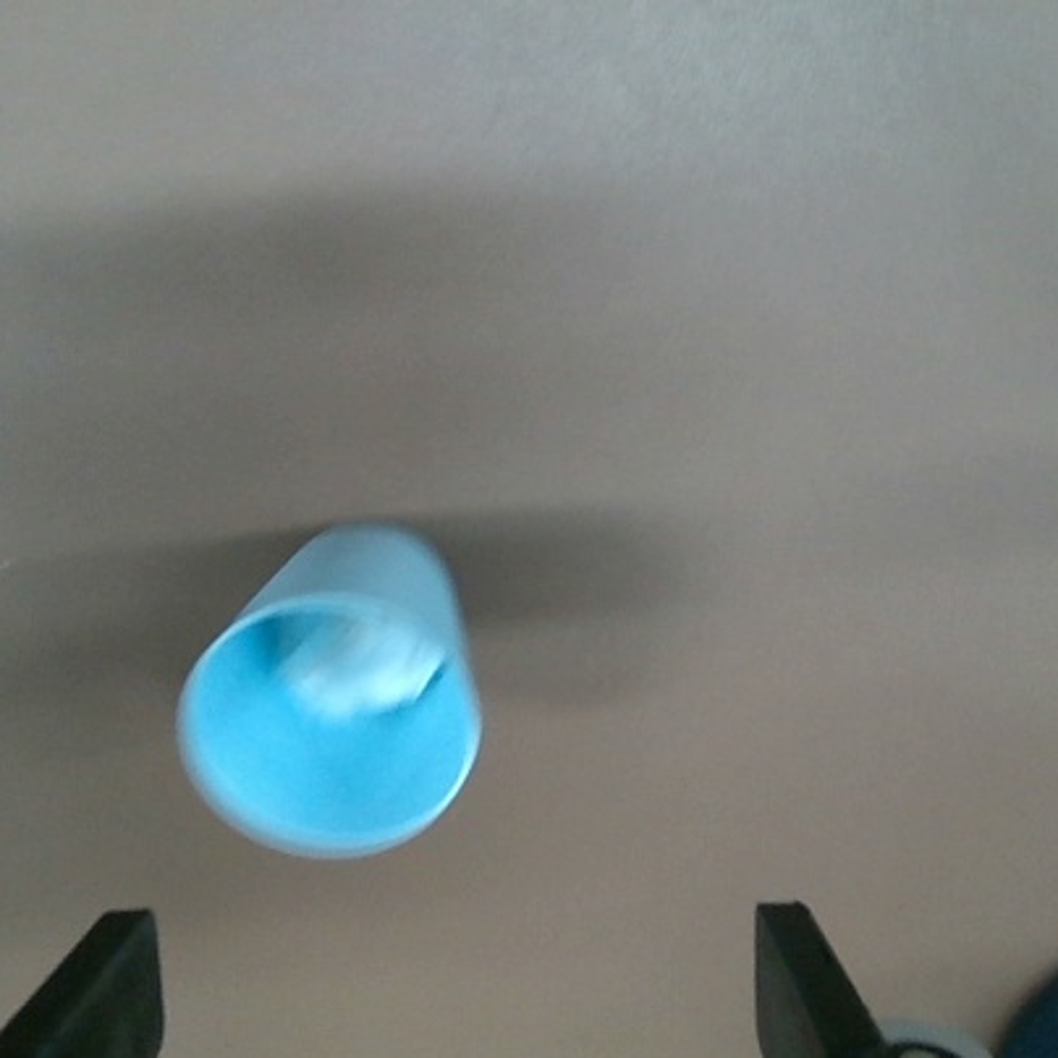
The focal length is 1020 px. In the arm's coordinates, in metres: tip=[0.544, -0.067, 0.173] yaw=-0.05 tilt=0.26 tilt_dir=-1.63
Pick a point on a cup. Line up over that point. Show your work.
Cup: at (331, 708)
Spot straight below the gripper: (488, 529)
Offset right in the picture ≈ -0.053 m
Offset up in the picture ≈ -0.058 m
Picture right, in the arm's axes = (cos(yaw), sin(yaw)) = (cos(-0.05), sin(-0.05)) = (0.999, -0.050)
Picture up, in the arm's axes = (-sin(yaw), cos(yaw)) = (0.050, 0.999)
Move = offset right · picture right + offset up · picture up = -0.053 · (0.999, -0.050) + (-0.058) · (0.050, 0.999) = (-0.056, -0.055) m
Target = tip + move = (0.544, -0.067) + (-0.056, -0.055) = (0.488, -0.122) m
Distance to move = √((-0.056)² + (-0.055)²) = 0.078 m
Lined up before moving (within 0.02 m)? 0.078 ≥ 0.02, so no
